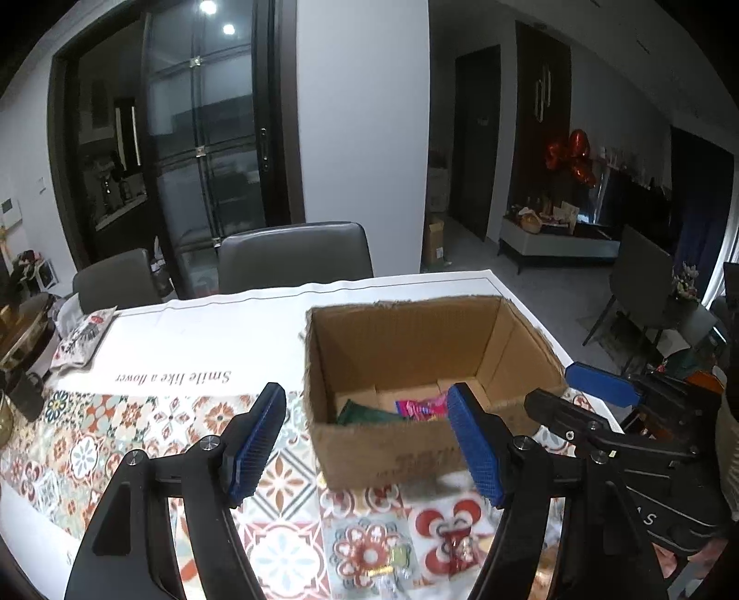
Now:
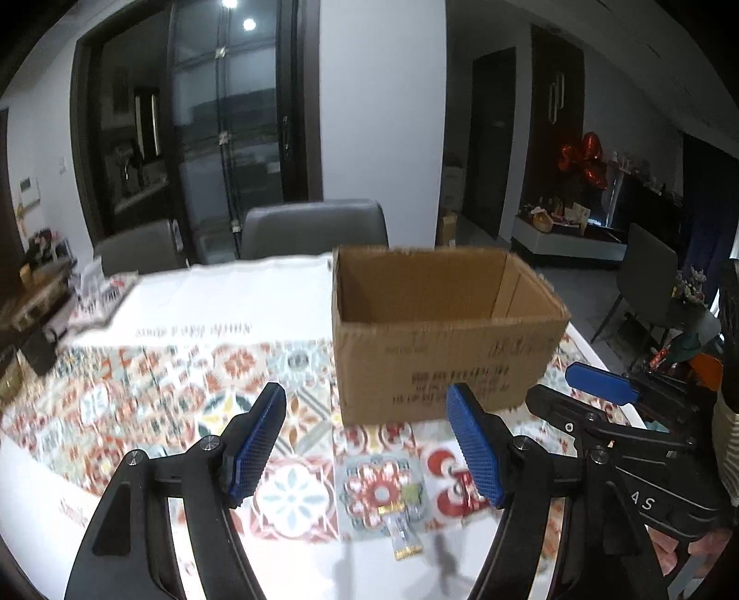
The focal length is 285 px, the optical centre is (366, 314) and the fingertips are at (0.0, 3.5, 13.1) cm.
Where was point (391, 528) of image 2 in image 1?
[380, 589]
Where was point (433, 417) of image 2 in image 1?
[421, 477]
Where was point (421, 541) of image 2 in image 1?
[410, 596]
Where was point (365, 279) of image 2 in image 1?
[344, 338]
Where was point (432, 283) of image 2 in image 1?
[418, 335]
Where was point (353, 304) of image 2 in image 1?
[333, 360]
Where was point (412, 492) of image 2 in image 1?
[400, 555]
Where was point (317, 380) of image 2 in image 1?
[300, 437]
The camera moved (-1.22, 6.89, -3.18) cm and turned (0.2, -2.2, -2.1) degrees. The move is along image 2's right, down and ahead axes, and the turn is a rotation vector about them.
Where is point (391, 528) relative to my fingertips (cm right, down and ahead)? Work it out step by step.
In image 1: (380, 589)
Lens distortion: too large to triangulate
Depth by eye ≈ 20.8 cm
Right of the camera ≈ 2.3 cm
Down from the camera ≈ 19.9 cm
Offset = (right, down, depth) - fingertips = (2.3, 19.9, 20.8) - (0.0, 3.5, 13.1) = (2.3, 16.4, 7.7) cm
Between the fingers? no
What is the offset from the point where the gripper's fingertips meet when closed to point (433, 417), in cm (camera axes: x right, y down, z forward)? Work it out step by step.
In image 1: (421, 477)
Lens distortion: too large to triangulate
Depth by eye ≈ 30.5 cm
Right of the camera ≈ 7.8 cm
Down from the camera ≈ 11.9 cm
Offset = (right, down, depth) - fingertips = (7.8, 11.9, 30.5) - (0.0, 3.5, 13.1) = (7.8, 8.4, 17.4) cm
Between the fingers? no
